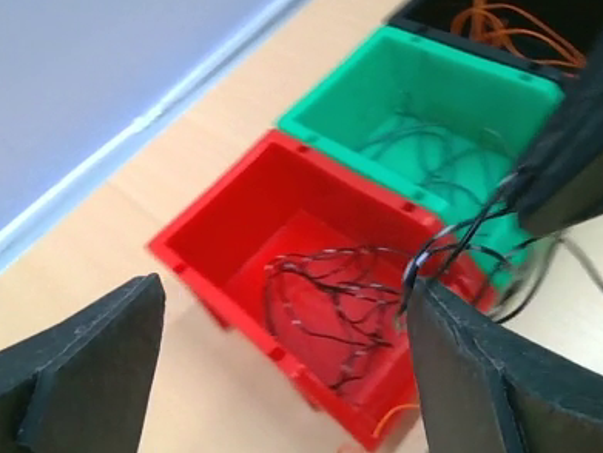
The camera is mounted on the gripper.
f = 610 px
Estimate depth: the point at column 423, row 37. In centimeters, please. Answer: 43 cm.
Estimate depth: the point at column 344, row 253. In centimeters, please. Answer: 43 cm.
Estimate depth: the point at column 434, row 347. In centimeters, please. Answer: 12 cm.
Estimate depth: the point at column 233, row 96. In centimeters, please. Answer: 57 cm.
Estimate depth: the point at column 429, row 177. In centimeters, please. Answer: 45 cm.
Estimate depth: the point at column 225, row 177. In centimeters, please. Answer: 40 cm.
